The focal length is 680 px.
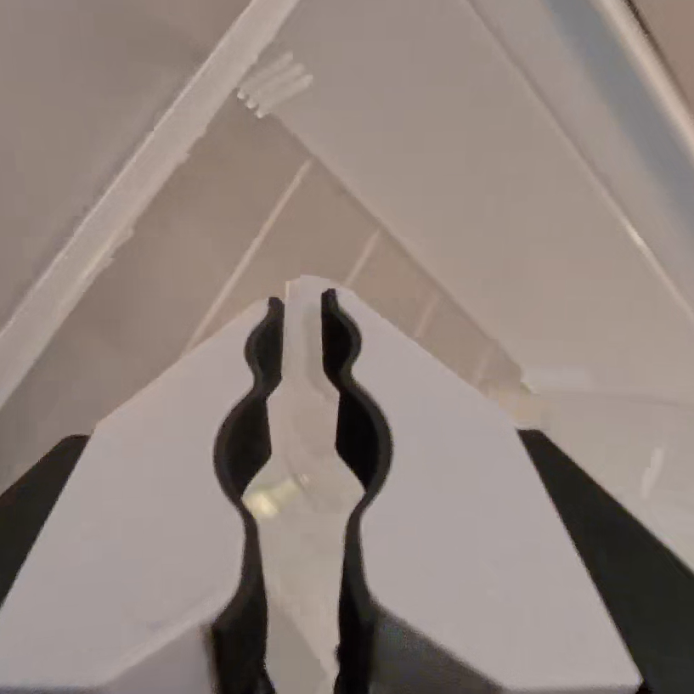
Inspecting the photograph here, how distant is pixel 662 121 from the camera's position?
157 mm

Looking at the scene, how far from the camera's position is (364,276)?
0.234 metres

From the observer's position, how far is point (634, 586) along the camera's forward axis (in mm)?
75

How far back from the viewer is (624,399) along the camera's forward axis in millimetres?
261

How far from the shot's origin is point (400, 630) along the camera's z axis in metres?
0.068
